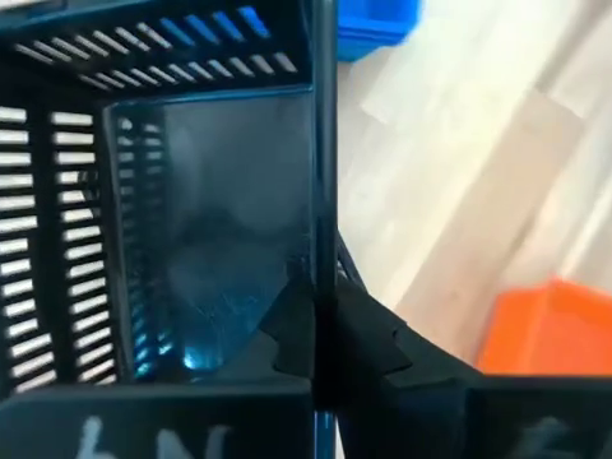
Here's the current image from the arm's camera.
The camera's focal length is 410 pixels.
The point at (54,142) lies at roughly 129 mm from the camera.
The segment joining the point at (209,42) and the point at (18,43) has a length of 50 mm.
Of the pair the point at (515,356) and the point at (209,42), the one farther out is the point at (515,356).
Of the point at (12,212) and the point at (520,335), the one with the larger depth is the point at (520,335).
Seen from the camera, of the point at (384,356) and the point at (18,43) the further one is the point at (18,43).
